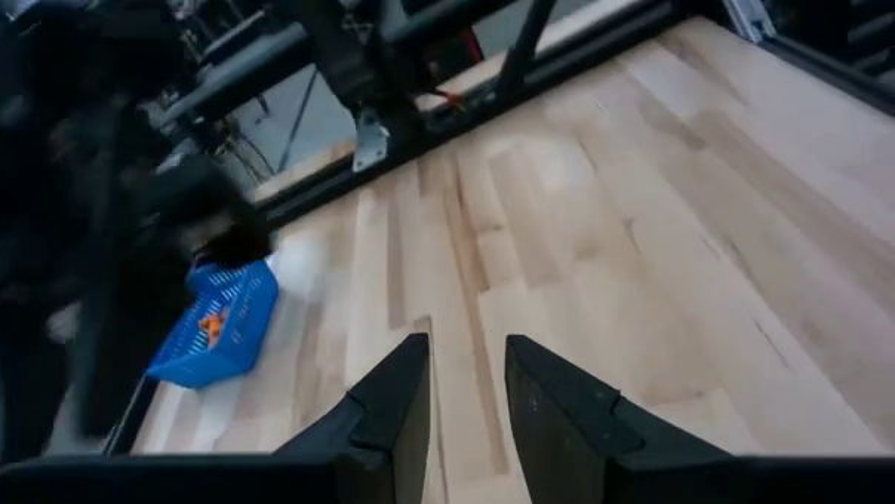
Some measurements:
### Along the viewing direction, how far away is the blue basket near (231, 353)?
19 inches

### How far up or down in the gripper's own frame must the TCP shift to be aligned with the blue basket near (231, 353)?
7 inches down

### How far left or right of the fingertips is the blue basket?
8 inches left

